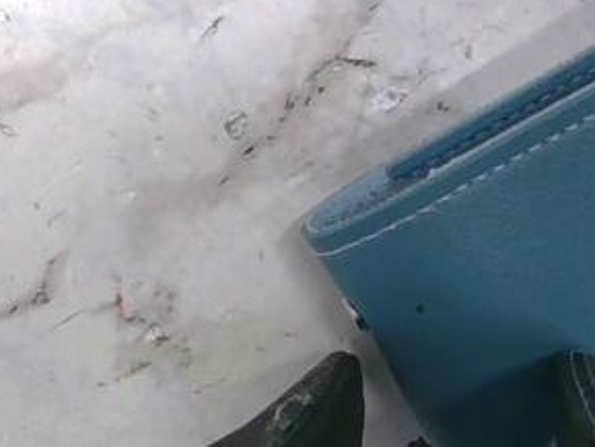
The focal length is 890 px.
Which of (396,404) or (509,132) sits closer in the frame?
(509,132)

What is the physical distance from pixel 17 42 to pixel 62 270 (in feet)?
0.110

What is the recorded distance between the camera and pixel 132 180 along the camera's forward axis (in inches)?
5.58

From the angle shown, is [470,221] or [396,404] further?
[396,404]

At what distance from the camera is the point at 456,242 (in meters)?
0.132

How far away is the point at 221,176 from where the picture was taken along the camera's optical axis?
14.3 cm

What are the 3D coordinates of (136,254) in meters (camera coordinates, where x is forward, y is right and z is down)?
(0.145, -0.023, 0.005)

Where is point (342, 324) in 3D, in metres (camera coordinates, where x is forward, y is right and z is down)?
(0.152, 0.008, 0.017)

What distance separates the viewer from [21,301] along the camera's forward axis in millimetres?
146

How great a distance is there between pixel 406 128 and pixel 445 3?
0.020 m

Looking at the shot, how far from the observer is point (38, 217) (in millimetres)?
142

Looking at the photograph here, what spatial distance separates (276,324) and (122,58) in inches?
1.86

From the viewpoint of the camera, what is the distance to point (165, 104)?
0.456 ft

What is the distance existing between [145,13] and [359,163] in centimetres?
3.8

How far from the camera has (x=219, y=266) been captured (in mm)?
147

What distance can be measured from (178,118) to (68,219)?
0.022 metres

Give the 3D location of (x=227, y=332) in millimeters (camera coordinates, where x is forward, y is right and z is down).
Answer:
(150, -10, 18)

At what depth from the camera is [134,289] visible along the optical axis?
147mm

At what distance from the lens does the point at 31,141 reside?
5.47 inches

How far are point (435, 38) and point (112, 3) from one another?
0.047 m
